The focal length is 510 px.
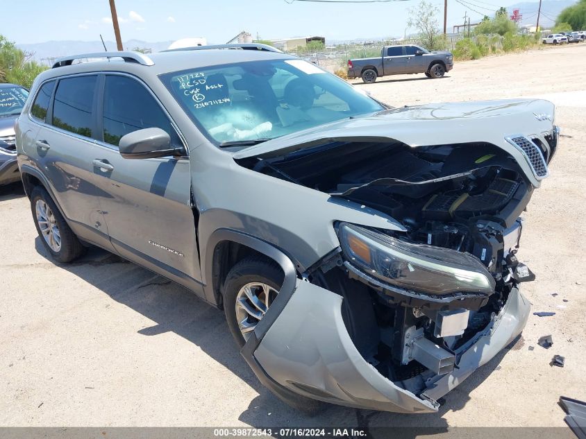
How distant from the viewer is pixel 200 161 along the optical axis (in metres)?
3.05

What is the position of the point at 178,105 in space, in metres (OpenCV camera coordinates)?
(-0.74, -0.74, 3.27)

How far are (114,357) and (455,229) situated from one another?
2475 millimetres

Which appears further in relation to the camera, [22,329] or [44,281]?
[44,281]

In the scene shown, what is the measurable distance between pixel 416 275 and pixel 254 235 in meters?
0.91

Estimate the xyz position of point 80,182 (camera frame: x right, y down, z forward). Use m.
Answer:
(-1.76, -0.30, 4.19)

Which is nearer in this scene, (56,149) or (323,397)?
(323,397)

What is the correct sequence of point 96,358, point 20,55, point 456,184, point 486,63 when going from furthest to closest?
point 486,63 → point 20,55 → point 96,358 → point 456,184

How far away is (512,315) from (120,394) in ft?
7.91

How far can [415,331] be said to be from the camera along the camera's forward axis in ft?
7.85

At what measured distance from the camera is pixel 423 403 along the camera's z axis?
7.41 feet

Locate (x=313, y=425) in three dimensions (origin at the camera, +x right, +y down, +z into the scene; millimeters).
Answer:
(112, 1125, 2766)

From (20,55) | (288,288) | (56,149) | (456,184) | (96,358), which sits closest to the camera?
(288,288)

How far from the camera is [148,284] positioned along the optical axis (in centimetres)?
461

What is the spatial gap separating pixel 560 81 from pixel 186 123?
17.5 metres

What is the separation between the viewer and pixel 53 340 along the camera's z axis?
385cm

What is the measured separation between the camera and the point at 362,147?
316cm

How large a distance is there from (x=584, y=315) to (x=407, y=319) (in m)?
1.95

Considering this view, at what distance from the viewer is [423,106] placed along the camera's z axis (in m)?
3.51

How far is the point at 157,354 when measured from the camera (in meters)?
3.54

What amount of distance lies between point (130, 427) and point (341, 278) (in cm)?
152

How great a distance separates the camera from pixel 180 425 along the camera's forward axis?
2.86 metres

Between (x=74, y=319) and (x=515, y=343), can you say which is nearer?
(x=515, y=343)
